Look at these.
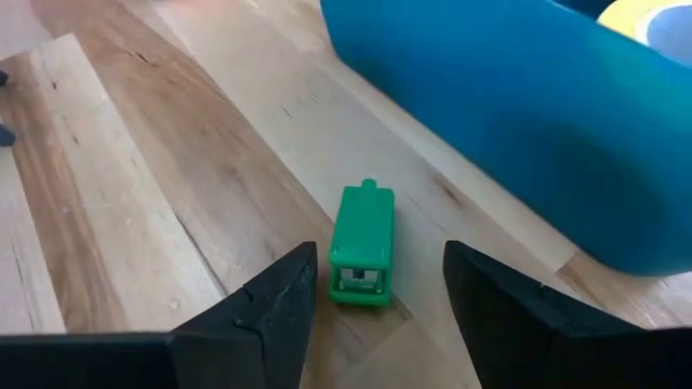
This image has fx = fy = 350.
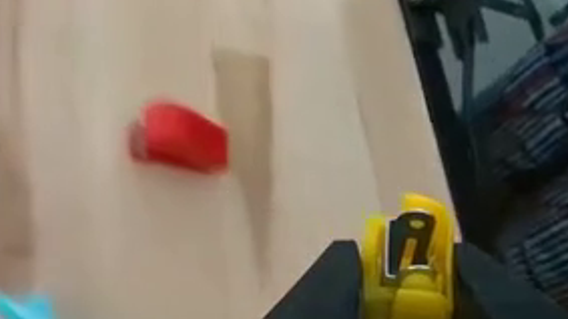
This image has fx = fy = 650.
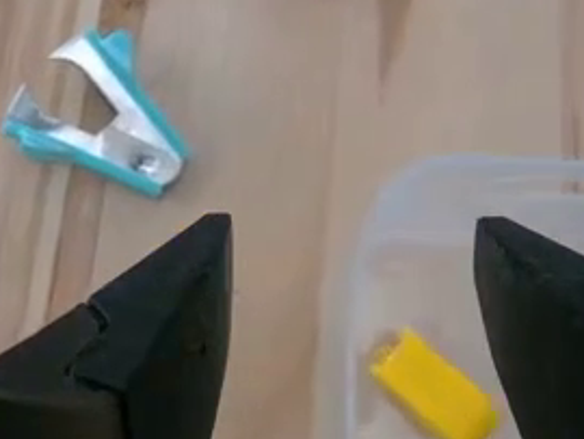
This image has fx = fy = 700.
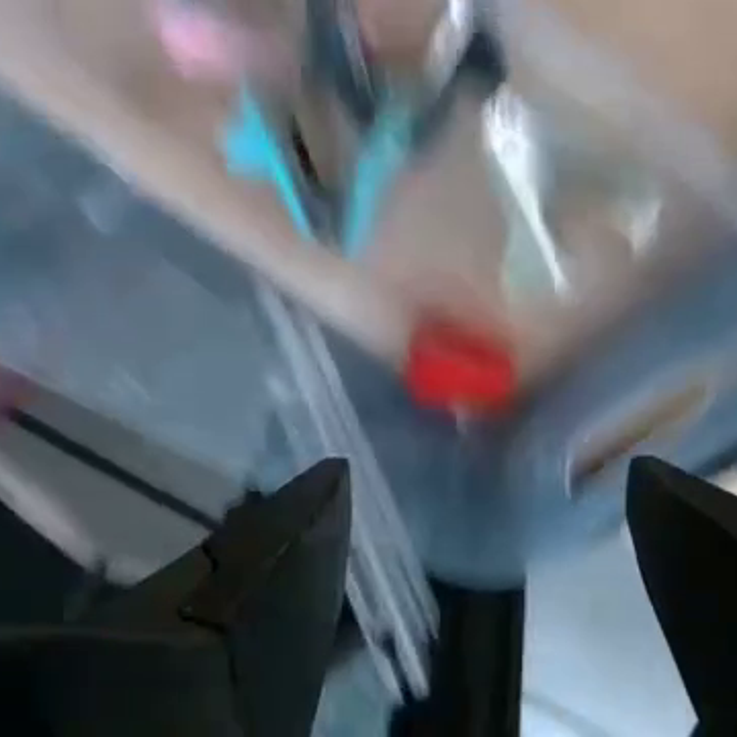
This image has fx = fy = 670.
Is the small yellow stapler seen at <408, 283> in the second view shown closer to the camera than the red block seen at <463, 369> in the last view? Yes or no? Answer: Yes
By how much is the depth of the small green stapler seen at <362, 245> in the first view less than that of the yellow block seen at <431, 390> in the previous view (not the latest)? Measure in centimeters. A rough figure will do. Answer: 11 centimetres
